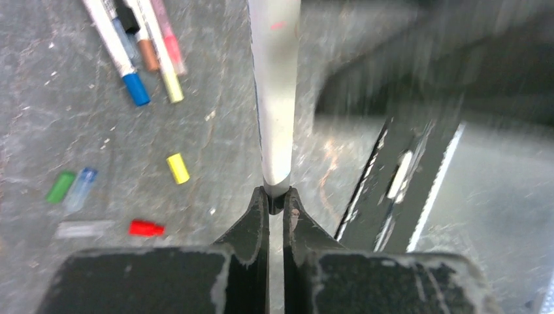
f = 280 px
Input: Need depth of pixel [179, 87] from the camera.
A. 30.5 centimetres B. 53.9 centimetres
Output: A
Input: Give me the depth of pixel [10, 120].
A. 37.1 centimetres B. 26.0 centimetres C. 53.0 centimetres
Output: B
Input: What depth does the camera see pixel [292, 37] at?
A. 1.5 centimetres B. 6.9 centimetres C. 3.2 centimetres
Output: B
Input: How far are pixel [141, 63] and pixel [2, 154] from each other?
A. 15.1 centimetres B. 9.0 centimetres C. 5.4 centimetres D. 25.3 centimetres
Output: A
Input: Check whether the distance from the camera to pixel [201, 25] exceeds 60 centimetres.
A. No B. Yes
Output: A
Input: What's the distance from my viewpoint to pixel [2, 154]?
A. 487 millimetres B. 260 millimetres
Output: B
